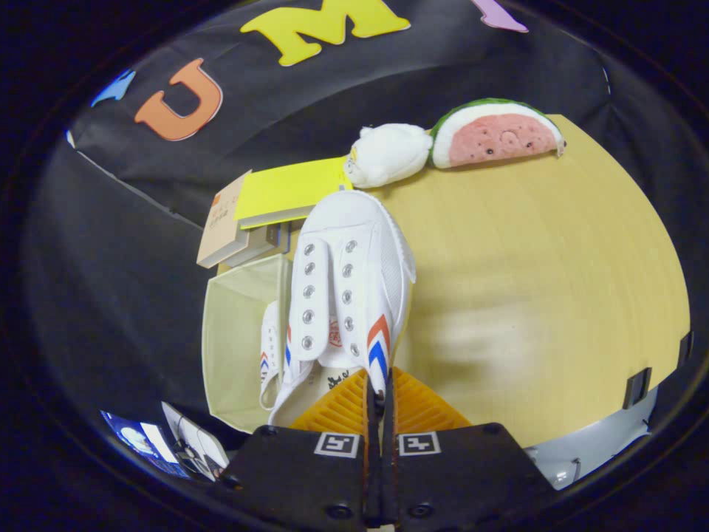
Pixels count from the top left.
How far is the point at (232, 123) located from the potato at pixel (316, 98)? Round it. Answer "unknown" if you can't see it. unknown
How far away from the viewer does the storage box sit? No need to be exact. Answer "unknown" if you can't see it. 372 mm
Any table in view? yes
Where in the image can you see a white shoe? Answer "unknown" if you can't see it. (345, 288)
